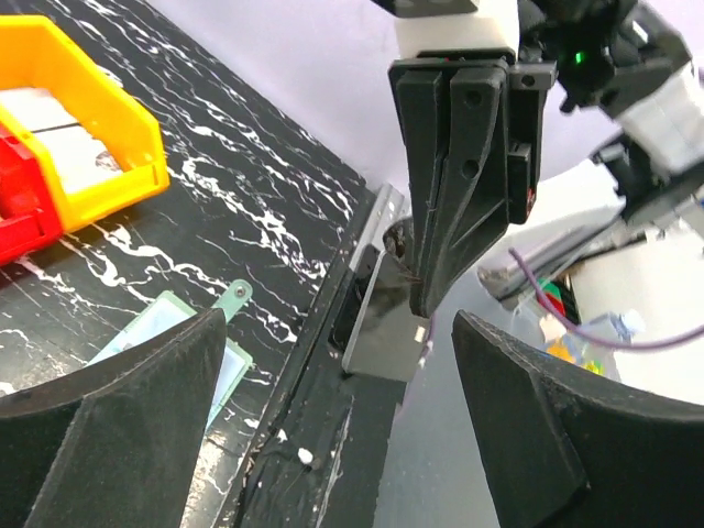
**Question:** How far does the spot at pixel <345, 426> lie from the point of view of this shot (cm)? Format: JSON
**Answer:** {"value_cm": 43.8}

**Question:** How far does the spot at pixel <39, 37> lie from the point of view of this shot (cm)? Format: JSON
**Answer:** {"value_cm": 39.3}

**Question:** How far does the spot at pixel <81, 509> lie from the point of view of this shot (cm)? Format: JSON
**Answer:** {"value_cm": 7.1}

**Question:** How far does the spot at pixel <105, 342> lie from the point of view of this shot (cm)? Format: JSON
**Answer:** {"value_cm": 34.2}

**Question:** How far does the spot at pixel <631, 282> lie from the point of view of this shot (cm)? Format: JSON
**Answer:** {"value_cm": 287.7}

